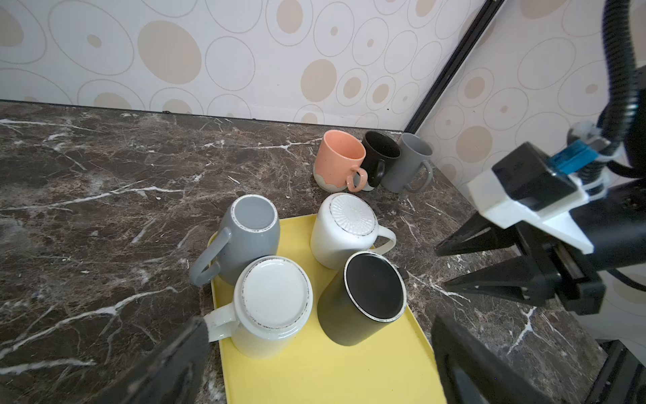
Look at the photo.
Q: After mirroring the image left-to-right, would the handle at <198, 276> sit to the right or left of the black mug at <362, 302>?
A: right
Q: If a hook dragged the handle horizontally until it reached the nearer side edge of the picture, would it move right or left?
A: left
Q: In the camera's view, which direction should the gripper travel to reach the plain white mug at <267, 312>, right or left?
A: left
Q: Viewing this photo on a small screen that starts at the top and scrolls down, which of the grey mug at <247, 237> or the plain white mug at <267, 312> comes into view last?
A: the plain white mug
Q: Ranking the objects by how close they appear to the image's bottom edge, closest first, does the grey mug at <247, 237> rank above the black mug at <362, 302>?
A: no
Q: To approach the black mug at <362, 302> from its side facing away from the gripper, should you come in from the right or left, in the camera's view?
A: right
